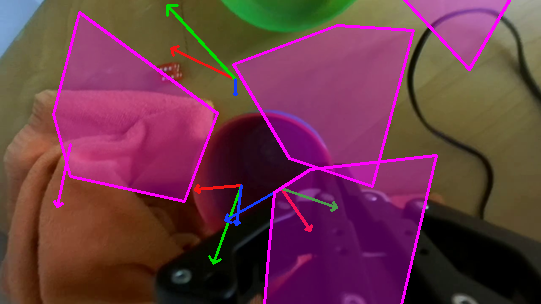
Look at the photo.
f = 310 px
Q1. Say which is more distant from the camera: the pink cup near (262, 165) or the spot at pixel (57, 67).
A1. The spot at pixel (57, 67).

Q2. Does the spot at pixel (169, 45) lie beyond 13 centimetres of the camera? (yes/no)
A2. Yes.

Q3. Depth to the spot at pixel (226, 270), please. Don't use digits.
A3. Nine centimetres.

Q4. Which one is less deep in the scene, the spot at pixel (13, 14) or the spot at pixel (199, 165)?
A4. The spot at pixel (199, 165).

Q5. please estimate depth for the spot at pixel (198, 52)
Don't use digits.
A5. Twenty-six centimetres.

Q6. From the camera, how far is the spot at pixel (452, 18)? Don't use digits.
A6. Twenty-four centimetres.

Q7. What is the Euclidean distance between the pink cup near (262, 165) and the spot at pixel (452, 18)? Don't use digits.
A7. Nineteen centimetres.

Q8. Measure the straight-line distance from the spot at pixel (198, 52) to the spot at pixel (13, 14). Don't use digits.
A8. Fifteen centimetres.

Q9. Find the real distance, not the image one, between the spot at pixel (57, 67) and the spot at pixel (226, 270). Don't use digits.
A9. Twenty-eight centimetres.

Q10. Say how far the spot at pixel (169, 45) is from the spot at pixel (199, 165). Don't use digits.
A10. Fifteen centimetres.

